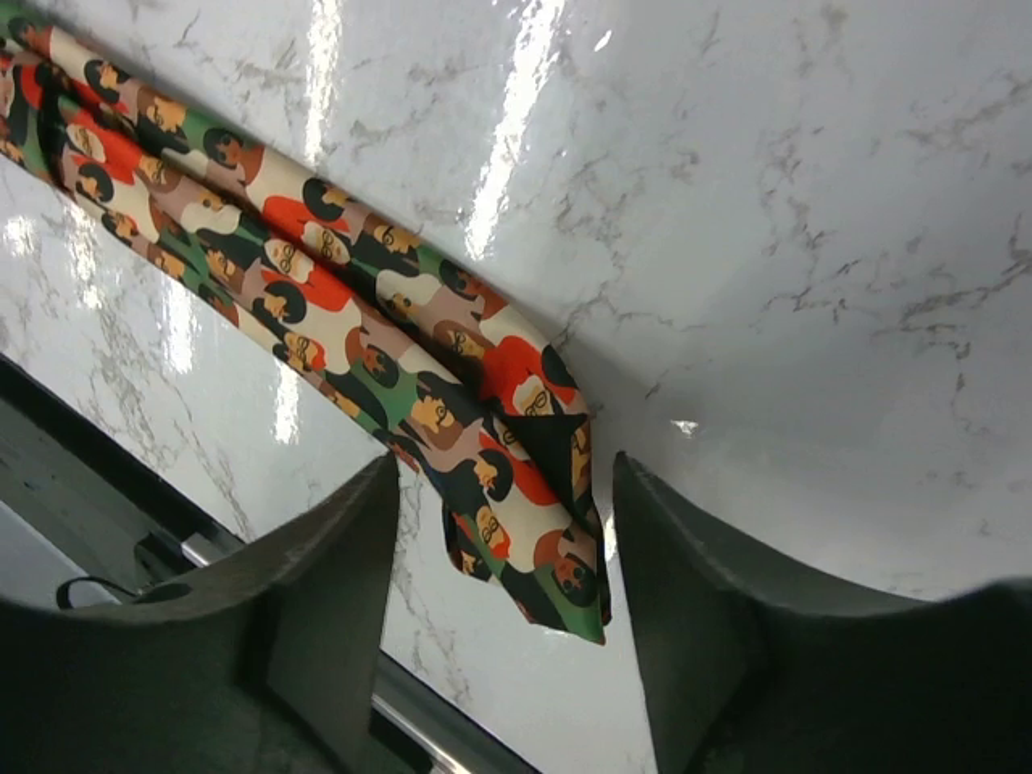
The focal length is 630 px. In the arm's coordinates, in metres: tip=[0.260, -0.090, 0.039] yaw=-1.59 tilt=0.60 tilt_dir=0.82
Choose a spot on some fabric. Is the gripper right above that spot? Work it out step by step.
Fabric: pixel (416, 350)
Going straight down, the gripper lands at: (529, 448)
Gap right in the image ~ -0.039 m
Gap up in the image ~ 0.015 m
Image right, in the arm's axes = (cos(yaw), sin(yaw)) = (cos(-1.59), sin(-1.59)) = (-0.019, -1.000)
Image up, in the arm's axes = (-sin(yaw), cos(yaw)) = (1.000, -0.019)
Move = gap right * image right + gap up * image up = -0.039 * (-0.019, -1.000) + 0.015 * (1.000, -0.019) = (0.016, 0.039) m
New position = tip + move = (0.260, -0.090) + (0.016, 0.039) = (0.276, -0.051) m
Distance to move = sqrt(0.016**2 + 0.039**2) = 0.042 m
Lined up (within 0.02 m)? 0.042 >= 0.02, so no
